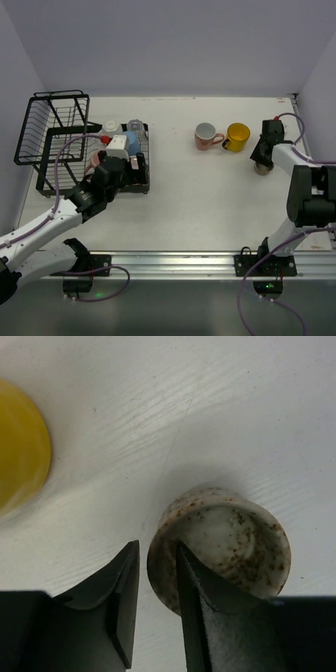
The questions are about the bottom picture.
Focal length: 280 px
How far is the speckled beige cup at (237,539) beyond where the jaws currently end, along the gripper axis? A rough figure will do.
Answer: 1 centimeter
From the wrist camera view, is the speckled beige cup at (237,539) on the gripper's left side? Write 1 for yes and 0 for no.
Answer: 0
